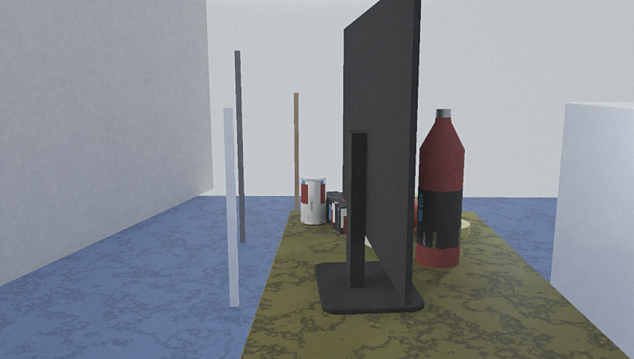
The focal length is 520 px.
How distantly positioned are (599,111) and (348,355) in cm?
171.9

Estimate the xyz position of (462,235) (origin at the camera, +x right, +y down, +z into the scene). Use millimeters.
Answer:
(343, 132, 1227)

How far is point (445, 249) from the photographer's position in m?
1.023

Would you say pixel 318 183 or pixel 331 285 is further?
pixel 318 183

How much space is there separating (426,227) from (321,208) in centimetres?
36.6

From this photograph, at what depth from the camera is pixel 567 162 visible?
7.410 feet

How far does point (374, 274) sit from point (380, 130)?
0.330m

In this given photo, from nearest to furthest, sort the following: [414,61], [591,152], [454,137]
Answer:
1. [414,61]
2. [454,137]
3. [591,152]

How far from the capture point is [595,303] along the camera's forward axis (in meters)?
2.008

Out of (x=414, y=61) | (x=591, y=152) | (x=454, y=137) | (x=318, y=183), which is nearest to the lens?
(x=414, y=61)

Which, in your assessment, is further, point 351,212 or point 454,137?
point 454,137

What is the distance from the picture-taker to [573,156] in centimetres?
220.2

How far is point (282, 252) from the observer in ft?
3.699

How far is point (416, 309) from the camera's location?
833 millimetres

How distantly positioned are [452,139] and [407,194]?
43.8 cm

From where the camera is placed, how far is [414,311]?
0.834m

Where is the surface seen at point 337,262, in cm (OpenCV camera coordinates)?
(4.1, 16.5, 103.6)

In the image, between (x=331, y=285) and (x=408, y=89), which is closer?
(x=408, y=89)

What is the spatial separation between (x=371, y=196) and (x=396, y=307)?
0.182 m

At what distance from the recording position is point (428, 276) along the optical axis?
3.238ft

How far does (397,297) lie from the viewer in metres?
0.867

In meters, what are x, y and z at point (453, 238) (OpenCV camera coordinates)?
(0.269, 0.117, 1.024)

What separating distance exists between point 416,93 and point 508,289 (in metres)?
0.508
